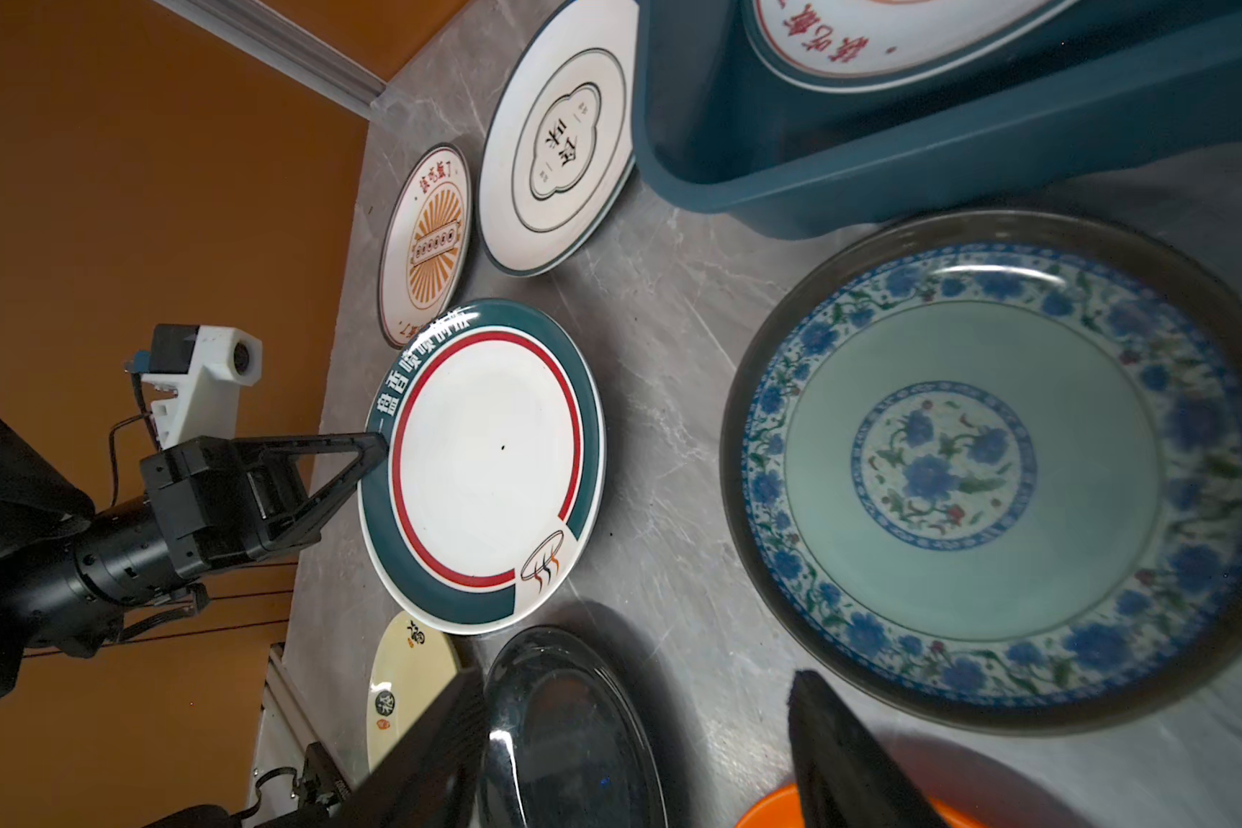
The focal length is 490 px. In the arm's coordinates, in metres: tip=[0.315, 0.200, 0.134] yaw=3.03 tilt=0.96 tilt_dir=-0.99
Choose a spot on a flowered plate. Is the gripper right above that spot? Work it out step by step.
Flowered plate: pixel (1017, 487)
Spot straight below the gripper: (834, 618)
Offset right in the image: about 0.058 m
Offset up in the image: about 0.041 m
Image right, in the arm's axes = (cos(yaw), sin(yaw)) = (cos(3.03), sin(3.03)) = (-0.994, 0.111)
Image up, in the arm's axes = (-sin(yaw), cos(yaw)) = (-0.111, -0.994)
Move = offset right * image right + offset up * image up = 0.058 * (-0.994, 0.111) + 0.041 * (-0.111, -0.994) = (-0.062, -0.034) m
Goal = tip + move = (0.315, 0.200) + (-0.062, -0.034) = (0.253, 0.166) m
Distance to move = sqrt((-0.062)^2 + (-0.034)^2) = 0.071 m
Lined up (within 0.02 m)? 0.071 >= 0.02, so no
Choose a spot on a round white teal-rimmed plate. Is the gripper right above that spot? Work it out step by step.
Round white teal-rimmed plate: pixel (479, 505)
Spot straight below the gripper: (834, 618)
Offset right in the image: about -0.205 m
Offset up in the image: about 0.043 m
Image right, in the arm's axes = (cos(yaw), sin(yaw)) = (cos(3.03), sin(3.03)) = (-0.994, 0.111)
Image up, in the arm's axes = (-sin(yaw), cos(yaw)) = (-0.111, -0.994)
Move = offset right * image right + offset up * image up = -0.205 * (-0.994, 0.111) + 0.043 * (-0.111, -0.994) = (0.199, -0.065) m
Goal = tip + move = (0.315, 0.200) + (0.199, -0.065) = (0.514, 0.135) m
Distance to move = sqrt(0.199^2 + (-0.065)^2) = 0.209 m
Lined up (within 0.02 m)? 0.209 >= 0.02, so no
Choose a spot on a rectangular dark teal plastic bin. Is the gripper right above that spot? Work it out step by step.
Rectangular dark teal plastic bin: pixel (1137, 82)
Spot straight below the gripper: (834, 618)
Offset right in the image: about 0.090 m
Offset up in the image: about 0.107 m
Image right, in the arm's axes = (cos(yaw), sin(yaw)) = (cos(3.03), sin(3.03)) = (-0.994, 0.111)
Image up, in the arm's axes = (-sin(yaw), cos(yaw)) = (-0.111, -0.994)
Move = offset right * image right + offset up * image up = 0.090 * (-0.994, 0.111) + 0.107 * (-0.111, -0.994) = (-0.101, -0.096) m
Goal = tip + move = (0.315, 0.200) + (-0.101, -0.096) = (0.214, 0.104) m
Distance to move = sqrt((-0.101)^2 + (-0.096)^2) = 0.139 m
Lined up (within 0.02 m)? 0.139 >= 0.02, so no
